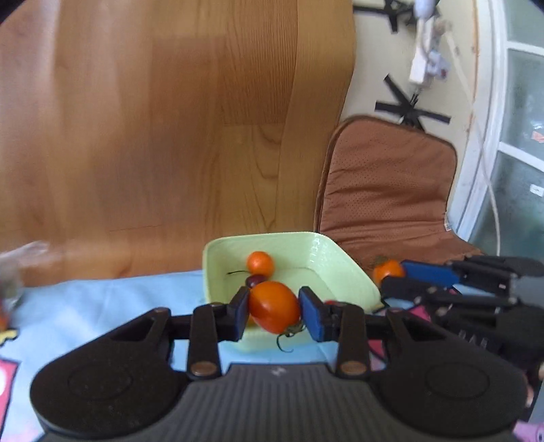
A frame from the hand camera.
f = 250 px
Estimate the real-world distance between the surface at (236, 284) and the surface at (376, 376). Answer in inches.
11.1 inches

Estimate the real-world distance between the surface at (448, 254) and the surface at (438, 151). Answer in inches.
8.4 inches

Estimate the real-world distance between the surface at (255, 112) and the surface at (211, 185). Answer in inches.
4.7 inches

Find the distance between the surface at (236, 284) and the camera. Answer in inches.
12.8 inches

